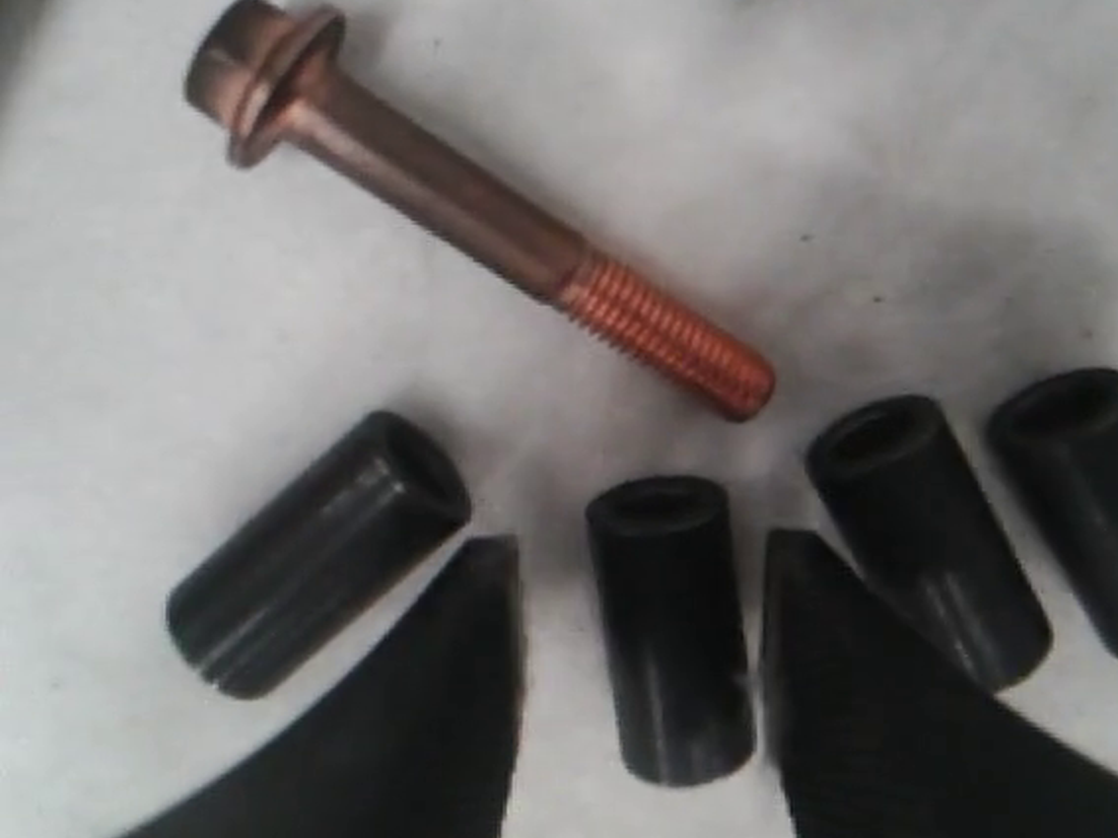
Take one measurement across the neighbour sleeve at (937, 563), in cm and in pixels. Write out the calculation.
Real size ≈ 3.7 cm
Edges: (858, 409), (1002, 689)
Size in the image = √((1002 - 858)² + (689 - 409)²) = 315 px
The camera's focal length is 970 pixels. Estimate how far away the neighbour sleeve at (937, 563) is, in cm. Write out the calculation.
Depth = focal length · real size / size in the image = 970 · 3.7 / 315 = 11.4 cm
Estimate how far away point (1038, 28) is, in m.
0.12
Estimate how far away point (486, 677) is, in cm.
9.4
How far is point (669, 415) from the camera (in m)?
0.12
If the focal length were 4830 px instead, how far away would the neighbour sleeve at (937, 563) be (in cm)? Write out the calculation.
Depth = focal length · real size / size in the image = 4830 · 3.7 / 315 = 56.7 cm
